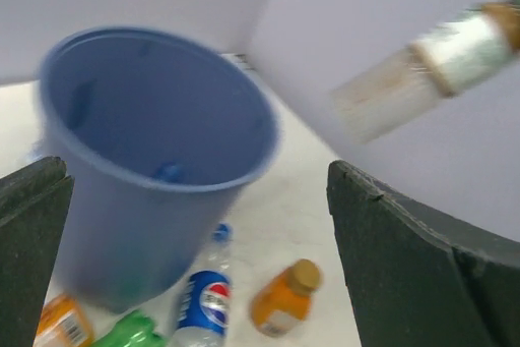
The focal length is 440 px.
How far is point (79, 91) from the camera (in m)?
0.517
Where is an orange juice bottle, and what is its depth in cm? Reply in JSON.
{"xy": [283, 300], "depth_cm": 54.2}
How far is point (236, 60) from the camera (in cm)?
110.5
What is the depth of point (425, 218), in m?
0.092
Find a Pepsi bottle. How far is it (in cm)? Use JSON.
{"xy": [205, 297], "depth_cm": 52.6}
